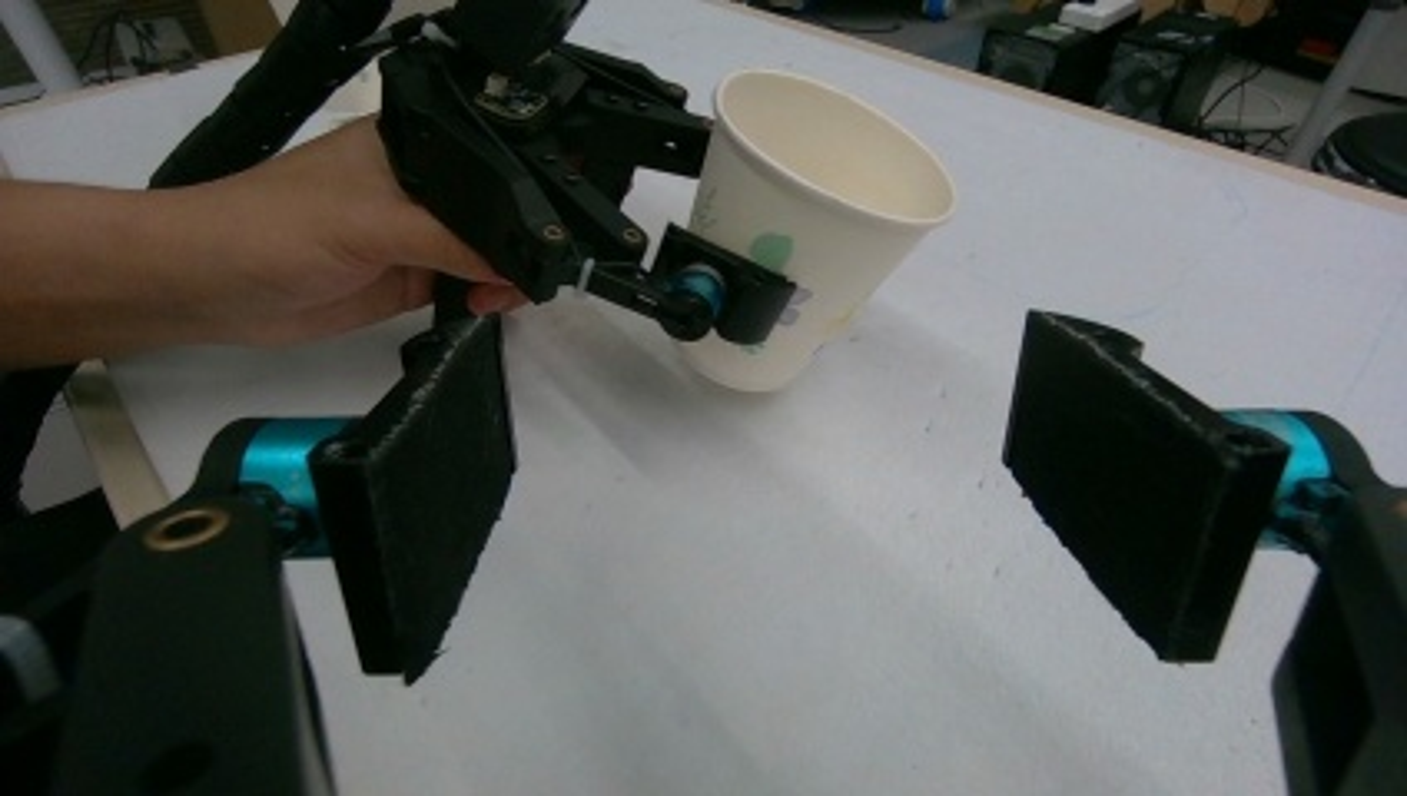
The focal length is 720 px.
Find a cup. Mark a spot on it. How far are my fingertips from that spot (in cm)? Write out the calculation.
Where the fingertips would meet: at (760, 439), depth ≈ 11.2 cm
Cup: at (824, 197), depth ≈ 19.1 cm
Ahead = object depth − fingertip depth = 19.1 − 11.2 = 7.9 cm
Right of the fingertips ≈ 2.3 cm
Down from the fingertips ≈ -5.9 cm
Straight-line distance = √(ahead² + right² + down²) = √(7.9² + 2.3² + (-5.9)²) = 10.1 cm
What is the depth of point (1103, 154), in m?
0.41
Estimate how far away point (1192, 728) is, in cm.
17.7
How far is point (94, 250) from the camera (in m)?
0.21
